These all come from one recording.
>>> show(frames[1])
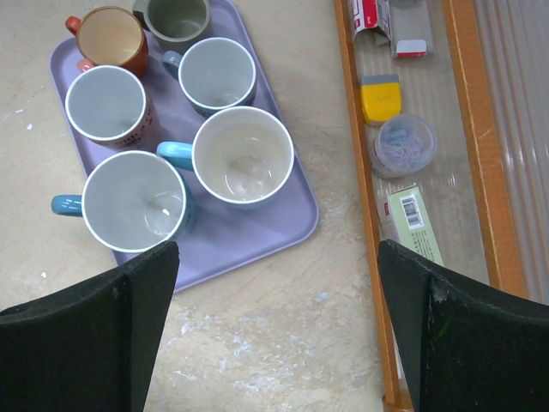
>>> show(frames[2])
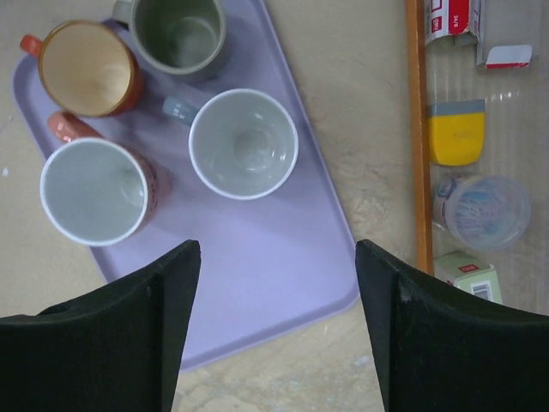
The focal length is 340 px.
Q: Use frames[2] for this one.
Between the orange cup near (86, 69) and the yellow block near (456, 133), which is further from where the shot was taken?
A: The yellow block.
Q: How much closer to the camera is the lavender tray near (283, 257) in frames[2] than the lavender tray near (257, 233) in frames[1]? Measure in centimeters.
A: 5.6cm.
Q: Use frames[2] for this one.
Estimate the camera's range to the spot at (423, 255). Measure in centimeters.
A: Roughly 29.1cm.
